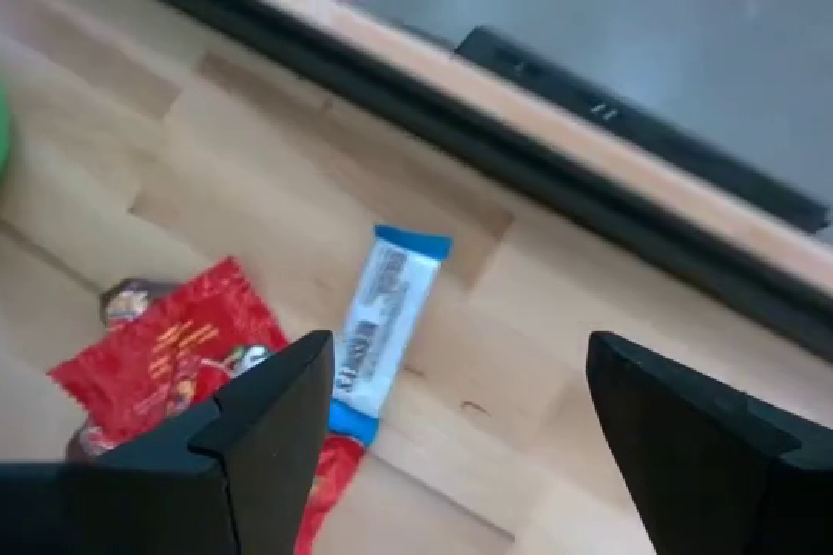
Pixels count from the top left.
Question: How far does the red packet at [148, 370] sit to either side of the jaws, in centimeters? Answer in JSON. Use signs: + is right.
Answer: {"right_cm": -13}

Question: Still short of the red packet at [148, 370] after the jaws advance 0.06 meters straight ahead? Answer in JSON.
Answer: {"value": true}

